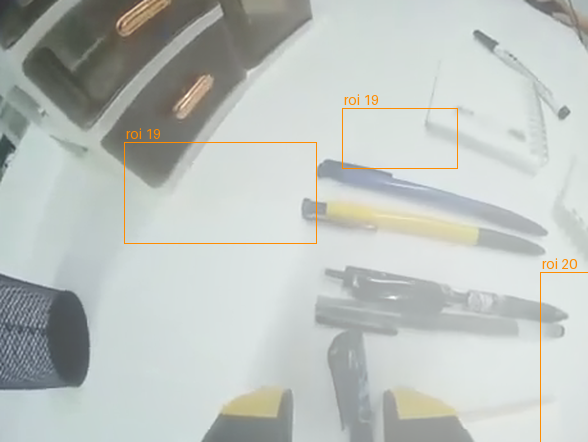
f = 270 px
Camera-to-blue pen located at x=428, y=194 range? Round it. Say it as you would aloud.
Thirteen centimetres.
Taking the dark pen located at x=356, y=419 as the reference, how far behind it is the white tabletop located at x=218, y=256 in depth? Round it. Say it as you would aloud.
Five centimetres.
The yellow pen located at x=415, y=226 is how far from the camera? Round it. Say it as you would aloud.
Thirteen centimetres.
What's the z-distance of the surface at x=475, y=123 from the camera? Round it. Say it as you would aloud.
Fourteen centimetres.
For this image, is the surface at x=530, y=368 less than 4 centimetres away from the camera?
Nope.
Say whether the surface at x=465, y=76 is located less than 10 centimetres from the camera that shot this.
Nope.
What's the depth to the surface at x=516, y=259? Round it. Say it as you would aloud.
Eleven centimetres.
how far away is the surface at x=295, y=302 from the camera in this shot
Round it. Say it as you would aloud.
Thirteen centimetres.
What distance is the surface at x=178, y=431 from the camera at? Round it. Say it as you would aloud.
Eleven centimetres.
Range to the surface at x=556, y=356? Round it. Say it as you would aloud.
Eight centimetres.
